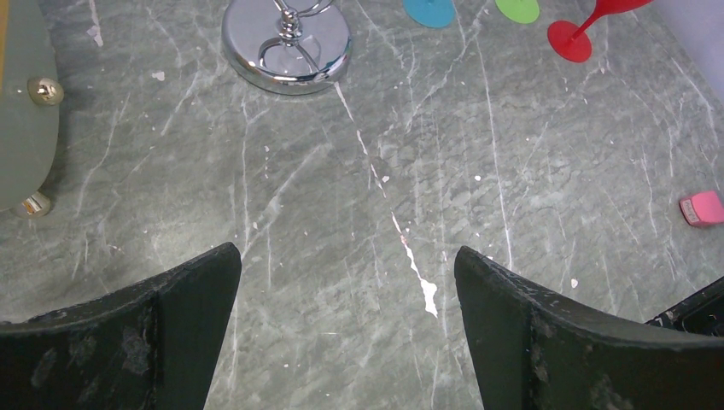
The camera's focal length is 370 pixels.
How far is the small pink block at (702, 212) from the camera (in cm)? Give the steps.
Physical span ~ 4.2 cm
Opposite edges: (699, 193), (705, 225)
Span in pixels = sqrt((705 - 699)**2 + (225 - 193)**2) = 33 px
Distance = focal length * physical span / span in pixels = 370 * 4.2 / 33 = 47.1 cm
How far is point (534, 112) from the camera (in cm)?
48.0
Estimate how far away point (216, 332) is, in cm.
12.4
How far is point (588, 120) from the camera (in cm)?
50.0
